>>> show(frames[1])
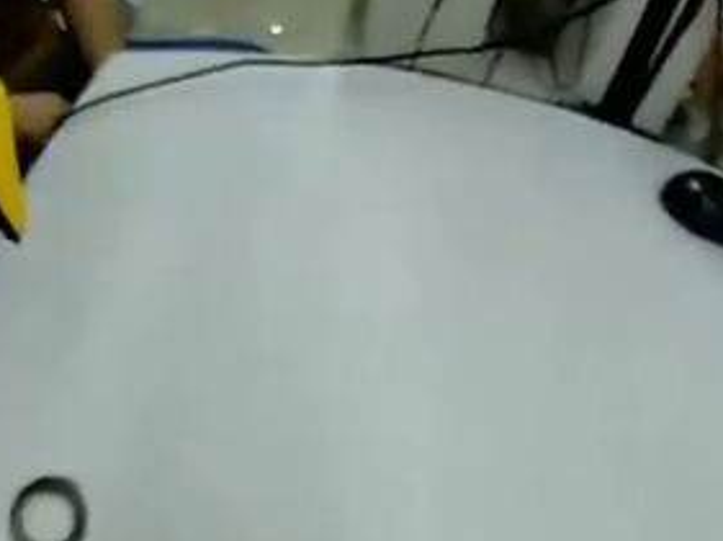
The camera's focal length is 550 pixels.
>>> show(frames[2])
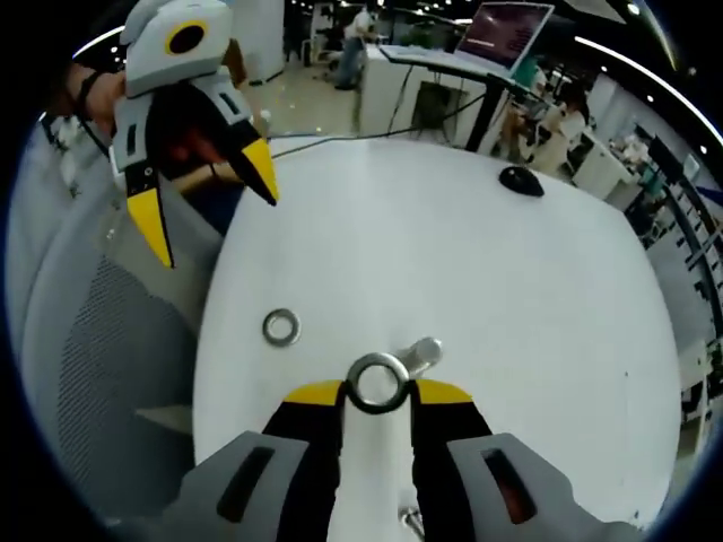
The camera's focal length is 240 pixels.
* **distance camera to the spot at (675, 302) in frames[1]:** 300 millimetres
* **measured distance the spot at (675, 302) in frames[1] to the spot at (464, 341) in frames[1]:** 156 millimetres
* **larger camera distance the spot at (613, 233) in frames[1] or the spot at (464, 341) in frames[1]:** The spot at (613, 233) in frames[1]
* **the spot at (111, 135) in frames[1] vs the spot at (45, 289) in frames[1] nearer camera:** The spot at (45, 289) in frames[1]
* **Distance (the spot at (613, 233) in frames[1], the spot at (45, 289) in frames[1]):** 328 millimetres
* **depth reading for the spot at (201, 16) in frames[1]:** 2299 millimetres
